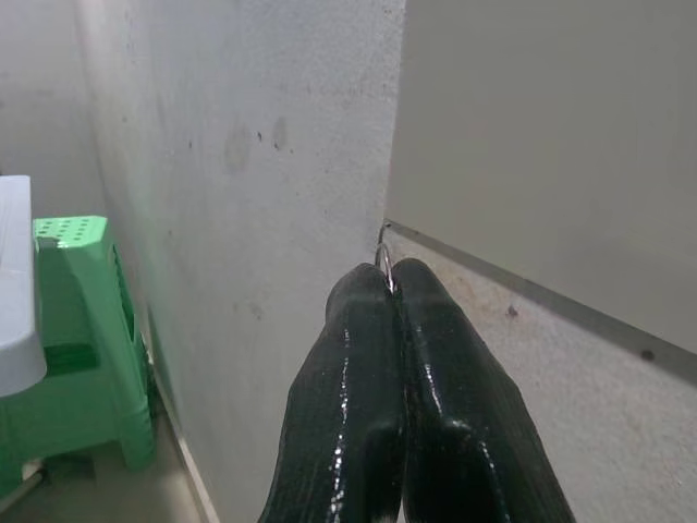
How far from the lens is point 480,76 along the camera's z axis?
18.4cm

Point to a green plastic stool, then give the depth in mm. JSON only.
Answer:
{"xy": [76, 349], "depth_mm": 885}

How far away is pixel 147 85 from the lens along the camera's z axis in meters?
0.828

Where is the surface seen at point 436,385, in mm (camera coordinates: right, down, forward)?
(13, 18, 62)

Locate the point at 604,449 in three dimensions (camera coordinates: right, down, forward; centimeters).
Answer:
(9.8, 7.3, 16.8)

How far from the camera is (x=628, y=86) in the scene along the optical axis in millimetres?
137

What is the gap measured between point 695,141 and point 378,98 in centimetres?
15.9

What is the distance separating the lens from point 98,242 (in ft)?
2.836

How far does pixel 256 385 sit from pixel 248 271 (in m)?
0.147

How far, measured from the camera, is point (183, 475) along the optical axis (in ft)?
3.529

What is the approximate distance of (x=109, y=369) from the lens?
2.972 ft

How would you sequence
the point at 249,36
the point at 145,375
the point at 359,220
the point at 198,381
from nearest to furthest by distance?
the point at 359,220 < the point at 249,36 < the point at 198,381 < the point at 145,375

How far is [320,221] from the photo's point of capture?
13.17 inches

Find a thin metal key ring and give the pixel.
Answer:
(383, 260)

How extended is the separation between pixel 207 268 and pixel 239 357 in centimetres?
14.7

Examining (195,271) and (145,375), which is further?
(145,375)

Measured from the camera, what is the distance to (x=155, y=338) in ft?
3.934

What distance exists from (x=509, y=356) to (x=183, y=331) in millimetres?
825
